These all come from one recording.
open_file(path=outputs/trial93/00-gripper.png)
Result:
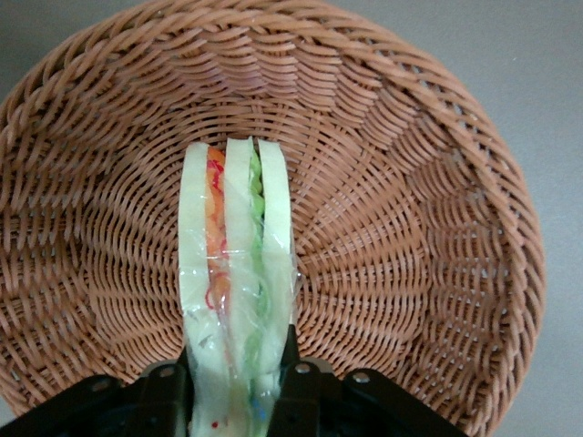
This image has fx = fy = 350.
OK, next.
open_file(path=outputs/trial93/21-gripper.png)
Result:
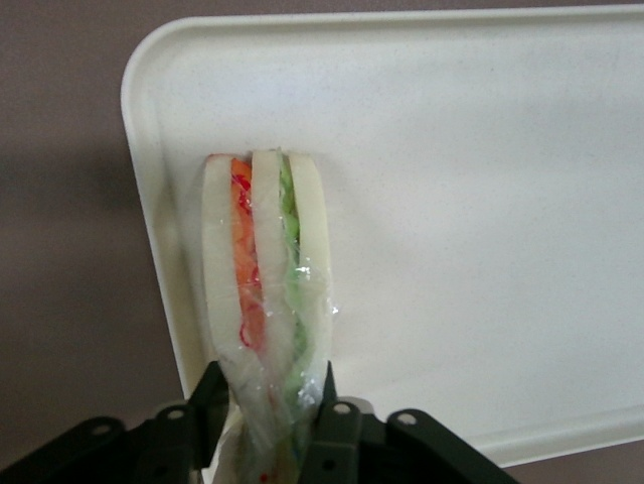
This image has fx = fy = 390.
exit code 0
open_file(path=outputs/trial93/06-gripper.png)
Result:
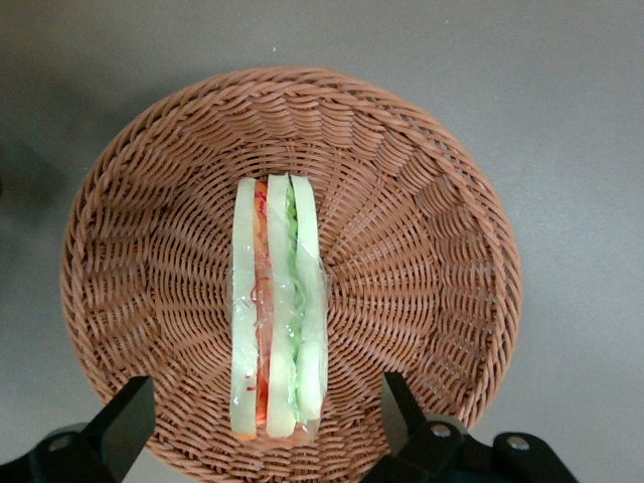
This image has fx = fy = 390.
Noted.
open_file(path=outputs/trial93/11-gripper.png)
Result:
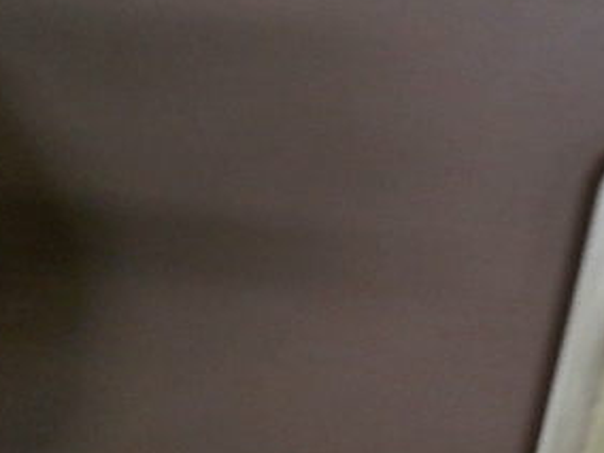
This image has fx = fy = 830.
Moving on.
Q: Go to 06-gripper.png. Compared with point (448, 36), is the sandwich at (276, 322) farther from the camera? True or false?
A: False.
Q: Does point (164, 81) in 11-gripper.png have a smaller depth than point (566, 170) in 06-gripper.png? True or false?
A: False.
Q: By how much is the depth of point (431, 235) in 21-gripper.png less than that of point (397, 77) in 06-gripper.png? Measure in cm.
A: 5.6
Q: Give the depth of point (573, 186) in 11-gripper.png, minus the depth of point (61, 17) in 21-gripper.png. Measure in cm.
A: 20.8
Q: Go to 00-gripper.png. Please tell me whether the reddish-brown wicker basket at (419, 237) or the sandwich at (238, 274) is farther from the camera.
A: reddish-brown wicker basket
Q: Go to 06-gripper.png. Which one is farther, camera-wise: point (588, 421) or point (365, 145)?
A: point (588, 421)
